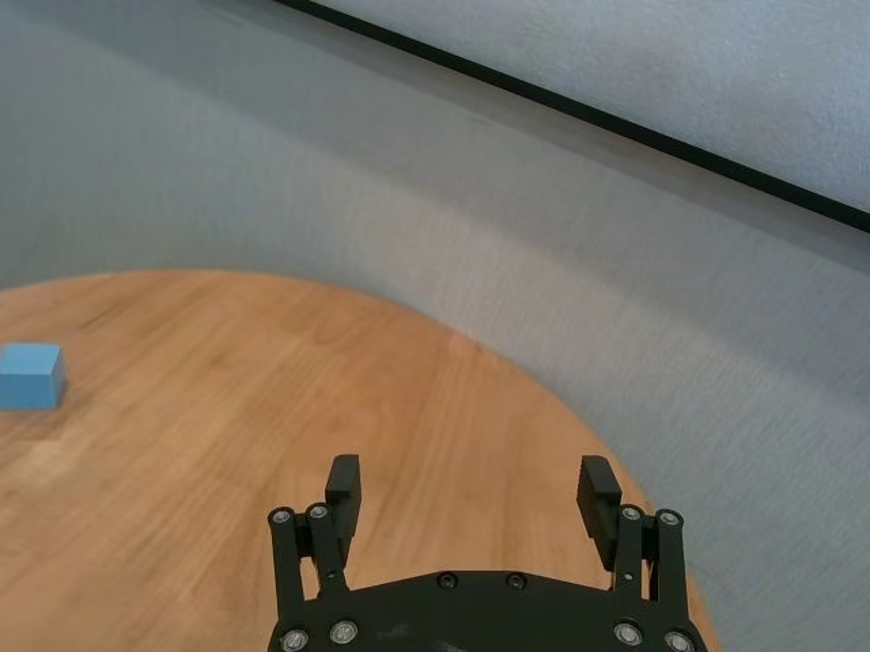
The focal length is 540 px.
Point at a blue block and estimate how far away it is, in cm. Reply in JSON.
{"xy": [31, 367], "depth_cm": 32.8}
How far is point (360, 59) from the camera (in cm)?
49.6
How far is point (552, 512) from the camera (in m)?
0.390
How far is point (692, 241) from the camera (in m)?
0.430
